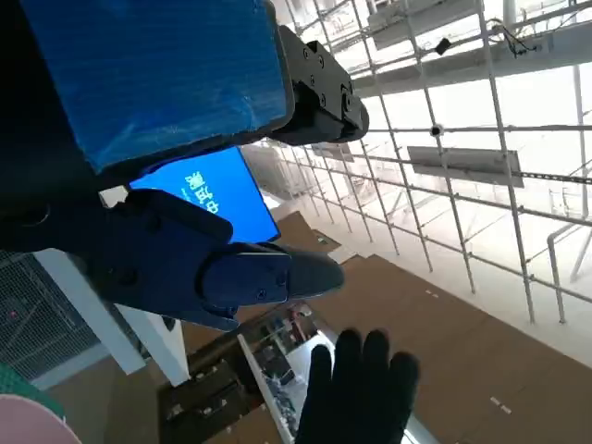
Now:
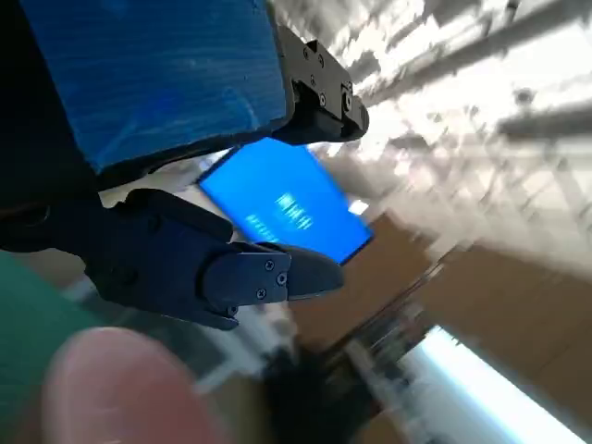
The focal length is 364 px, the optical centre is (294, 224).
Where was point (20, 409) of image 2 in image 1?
out of view
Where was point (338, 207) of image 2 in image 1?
[251, 199]
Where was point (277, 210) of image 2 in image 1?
[185, 187]
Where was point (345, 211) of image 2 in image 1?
[258, 204]
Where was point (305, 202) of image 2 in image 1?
[218, 187]
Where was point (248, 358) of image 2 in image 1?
[124, 347]
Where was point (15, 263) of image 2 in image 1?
out of view
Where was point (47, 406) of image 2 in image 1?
out of view
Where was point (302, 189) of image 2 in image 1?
[217, 172]
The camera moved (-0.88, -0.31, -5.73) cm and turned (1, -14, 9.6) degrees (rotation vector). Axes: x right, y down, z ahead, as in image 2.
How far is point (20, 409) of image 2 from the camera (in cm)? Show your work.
In image 1: out of view, so can't triangulate
Depth by eye: about 29.8 cm
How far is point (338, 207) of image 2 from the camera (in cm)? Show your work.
In image 1: (251, 199)
Lens distortion: small
With the camera's turn undone = (251, 199) rotated by (-1, 14, -9.6) degrees = (337, 205)
Parallax in y = 205 - 207 = -2 px, too small to triangulate
Depth by eye: about 135.5 cm
